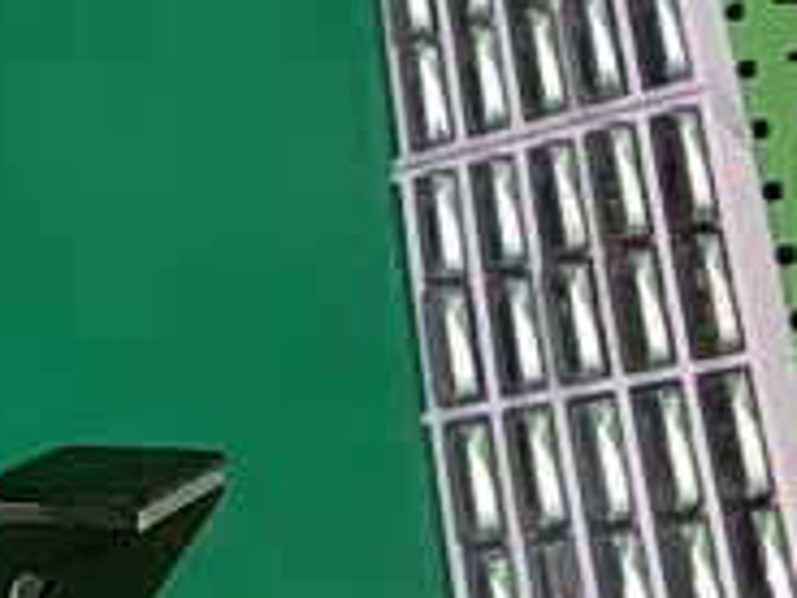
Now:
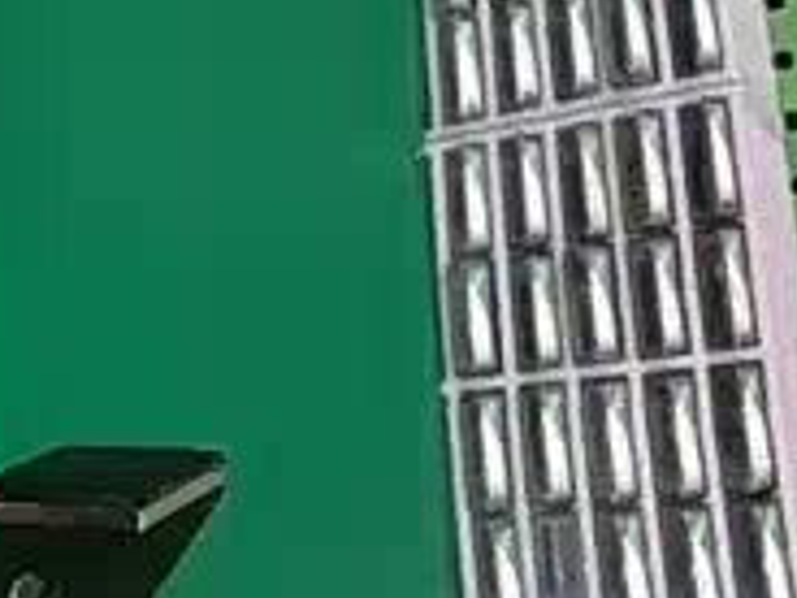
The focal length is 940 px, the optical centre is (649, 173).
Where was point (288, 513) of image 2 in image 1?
[277, 555]
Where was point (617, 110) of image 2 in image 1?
[587, 126]
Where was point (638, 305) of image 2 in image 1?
[621, 318]
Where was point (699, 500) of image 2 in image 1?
[696, 512]
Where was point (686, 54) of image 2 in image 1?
[654, 66]
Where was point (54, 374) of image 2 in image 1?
[30, 422]
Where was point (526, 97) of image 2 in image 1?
[494, 119]
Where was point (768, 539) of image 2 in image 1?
[769, 546]
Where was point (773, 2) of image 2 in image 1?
[733, 12]
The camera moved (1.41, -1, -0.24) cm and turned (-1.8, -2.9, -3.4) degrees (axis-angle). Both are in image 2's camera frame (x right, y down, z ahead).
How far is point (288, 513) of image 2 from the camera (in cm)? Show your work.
Match in image 1: (277, 555)
Lens distortion: small
With the camera's turn undone = (277, 555) rotated by (1.8, 2.9, 3.4) degrees = (315, 494)
Shift in x = 315 − 288 = 27 px
Pixels from centre = 315 − 649 = -334 px
Depth = (focal length × move right − pixels from centre × move ahead) / shift = (940 × 1.41 − (-334) × (-0.24)) / 27 = (1325.4 − 80.16) / 27 = 1245.24 / 27 = 46.1 cm
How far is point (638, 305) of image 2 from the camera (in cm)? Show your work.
Match in image 1: (621, 318)
Lens distortion: small
With the camera's turn undone = (621, 318) rotated by (1.8, 2.9, 3.4) degrees = (661, 287)
Shift in x = 661 − 638 = 23 px
Pixels from centre = 661 − 649 = 12 px
Depth = (focal length × move right − pixels from centre × move ahead) / shift = (940 × 1.41 − 12 × (-0.24)) / 23 = (1325.4 − (-2.88)) / 23 = 1328.28 / 23 = 57.8 cm
